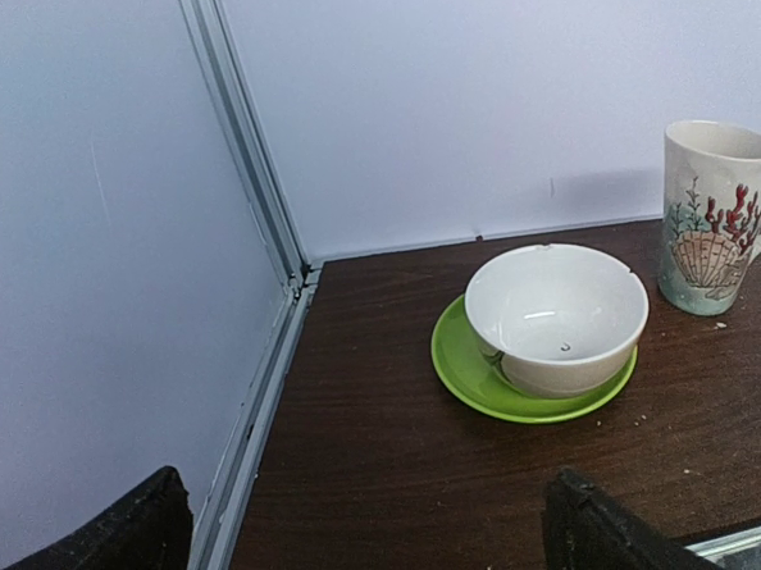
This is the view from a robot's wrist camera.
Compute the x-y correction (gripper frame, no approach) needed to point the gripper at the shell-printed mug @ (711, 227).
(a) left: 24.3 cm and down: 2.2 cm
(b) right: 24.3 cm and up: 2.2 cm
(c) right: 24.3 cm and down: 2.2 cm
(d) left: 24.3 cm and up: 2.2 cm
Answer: b
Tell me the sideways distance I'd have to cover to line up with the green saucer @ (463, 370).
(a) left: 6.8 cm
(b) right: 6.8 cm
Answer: b
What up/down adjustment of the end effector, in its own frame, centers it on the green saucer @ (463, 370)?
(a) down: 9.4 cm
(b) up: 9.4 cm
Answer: a
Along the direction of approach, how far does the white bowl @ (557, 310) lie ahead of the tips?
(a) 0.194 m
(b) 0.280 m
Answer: a
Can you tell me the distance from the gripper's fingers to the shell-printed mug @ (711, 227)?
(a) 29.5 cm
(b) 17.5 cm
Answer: a
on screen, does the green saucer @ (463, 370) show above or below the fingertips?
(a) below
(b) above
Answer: b
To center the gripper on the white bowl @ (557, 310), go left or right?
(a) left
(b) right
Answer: b
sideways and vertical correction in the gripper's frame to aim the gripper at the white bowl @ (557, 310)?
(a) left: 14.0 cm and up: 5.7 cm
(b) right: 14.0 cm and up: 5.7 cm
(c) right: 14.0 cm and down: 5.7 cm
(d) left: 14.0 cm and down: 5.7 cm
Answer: c
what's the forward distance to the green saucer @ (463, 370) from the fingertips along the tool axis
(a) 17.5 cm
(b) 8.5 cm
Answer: a
